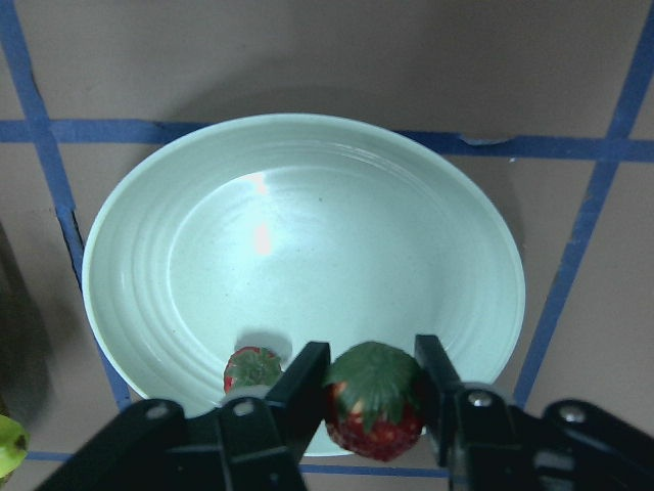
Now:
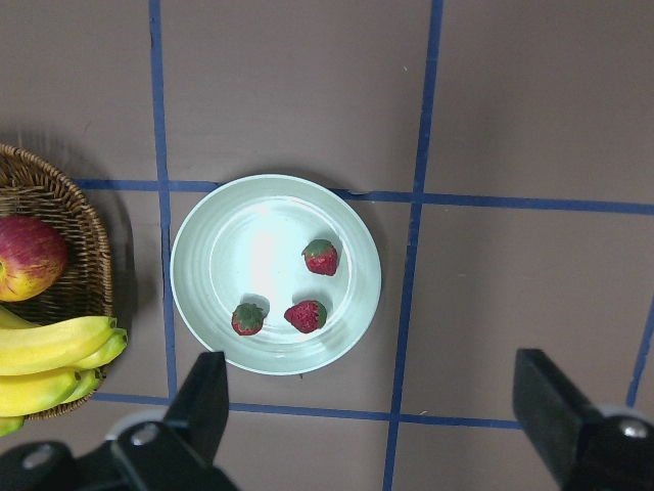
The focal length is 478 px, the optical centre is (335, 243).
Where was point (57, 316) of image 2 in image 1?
out of view
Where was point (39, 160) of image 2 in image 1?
out of view
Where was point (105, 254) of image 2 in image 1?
out of view
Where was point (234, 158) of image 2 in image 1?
[193, 63]
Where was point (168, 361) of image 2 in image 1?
hidden
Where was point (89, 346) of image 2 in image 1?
out of view
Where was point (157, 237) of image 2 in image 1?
[56, 235]
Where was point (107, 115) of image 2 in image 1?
out of view
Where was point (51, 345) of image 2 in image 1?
out of view
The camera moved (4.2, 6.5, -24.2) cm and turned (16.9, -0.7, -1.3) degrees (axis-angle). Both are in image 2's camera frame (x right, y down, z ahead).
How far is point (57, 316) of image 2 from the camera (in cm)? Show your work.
Same point in image 1: out of view, so can't triangulate
Depth by eye ~ 48.3 cm
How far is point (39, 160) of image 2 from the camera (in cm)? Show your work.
Same point in image 1: out of view, so can't triangulate
Depth by eye ~ 40.9 cm
